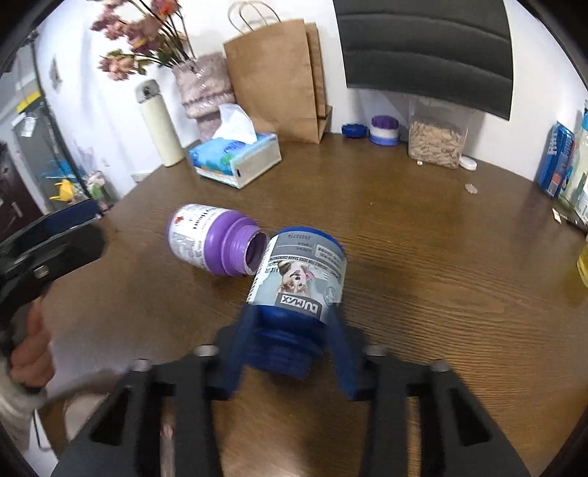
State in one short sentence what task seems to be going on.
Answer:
A gripper appears to be picking up or placing a labelled container on a table.
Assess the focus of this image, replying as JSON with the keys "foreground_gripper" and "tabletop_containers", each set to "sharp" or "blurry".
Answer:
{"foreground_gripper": "blurry", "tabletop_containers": "sharp"}
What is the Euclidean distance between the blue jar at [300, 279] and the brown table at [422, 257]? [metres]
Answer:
0.144 m
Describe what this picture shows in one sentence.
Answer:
Dark gripper fingers reach towards a blue container with a dog on its label, beside a purple container lying on its side on a brown wooden table, with a tissue box, a paper bag and a vase of flowers behind.
